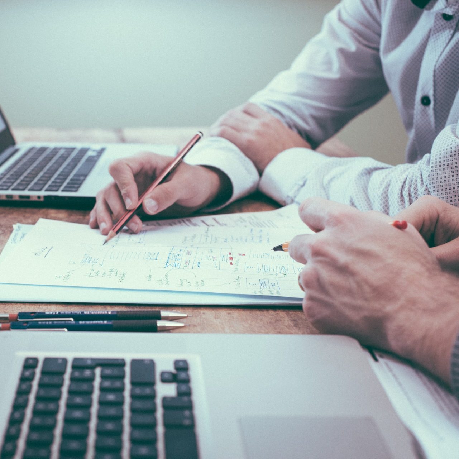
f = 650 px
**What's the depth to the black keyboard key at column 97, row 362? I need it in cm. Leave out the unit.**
45.9

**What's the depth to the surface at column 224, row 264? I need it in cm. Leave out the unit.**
58.9

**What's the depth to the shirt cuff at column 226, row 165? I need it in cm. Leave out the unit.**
74.5

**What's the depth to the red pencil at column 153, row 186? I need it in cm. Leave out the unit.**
66.3

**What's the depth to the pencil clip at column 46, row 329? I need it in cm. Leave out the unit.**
50.5

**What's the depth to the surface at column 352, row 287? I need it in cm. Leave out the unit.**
50.8

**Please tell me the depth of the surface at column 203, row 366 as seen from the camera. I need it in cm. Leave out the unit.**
46.9

